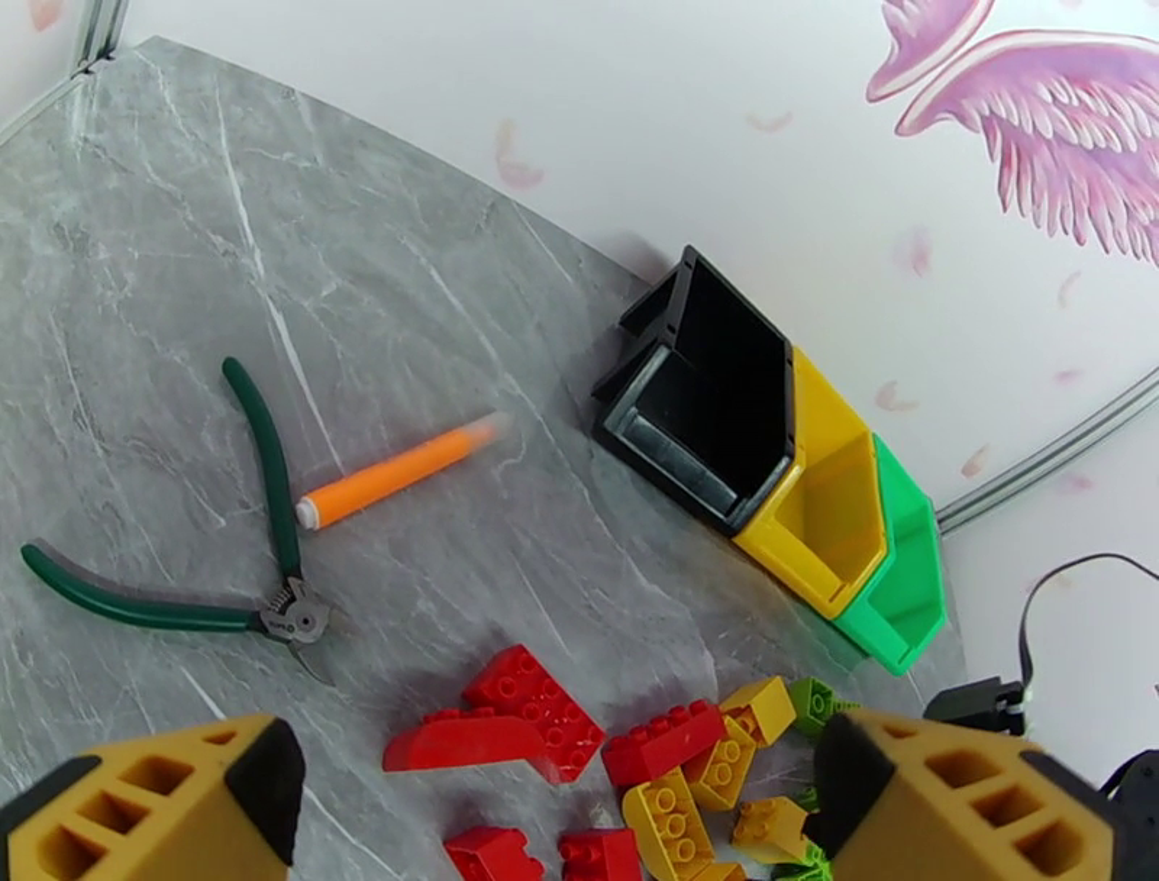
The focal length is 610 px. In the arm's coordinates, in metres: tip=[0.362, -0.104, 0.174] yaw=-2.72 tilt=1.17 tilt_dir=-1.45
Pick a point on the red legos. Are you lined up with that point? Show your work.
Red legos: pixel (509, 709)
Spot straight below the gripper: (322, 771)
Error right in the picture ≈ 0.074 m
Error up in the picture ≈ 0.038 m
Picture right, in the arm's axes = (cos(yaw), sin(yaw)) = (cos(-2.72), sin(-2.72)) = (-0.912, -0.409)
Picture up, in the arm's axes = (-sin(yaw), cos(yaw)) = (0.409, -0.912)
Move = error right × picture right + error up × picture up = 0.074 × (-0.912, -0.409) + 0.038 × (0.409, -0.912) = (-0.052, -0.065) m
Target = tip + move = (0.362, -0.104) + (-0.052, -0.065) = (0.310, -0.169) m
Length of the move = √((-0.052)² + (-0.065)²) = 0.083 m
Lined up (within 0.02 m)? 0.083 ≥ 0.02, so no
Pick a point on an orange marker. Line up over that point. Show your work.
Orange marker: pixel (400, 471)
Spot straight below the gripper: (322, 771)
Error right in the picture ≈ 0.014 m
Error up in the picture ≈ 0.141 m
Picture right, in the arm's axes = (cos(yaw), sin(yaw)) = (cos(-2.72), sin(-2.72)) = (-0.912, -0.409)
Picture up, in the arm's axes = (-sin(yaw), cos(yaw)) = (0.409, -0.912)
Move = error right × picture right + error up × picture up = 0.014 × (-0.912, -0.409) + 0.141 × (0.409, -0.912) = (0.045, -0.134) m
Target = tip + move = (0.362, -0.104) + (0.045, -0.134) = (0.407, -0.238) m
Length of the move = √(0.045² + (-0.134)²) = 0.141 m
Already lined up (within 0.02 m)? 0.141 ≥ 0.02, so no
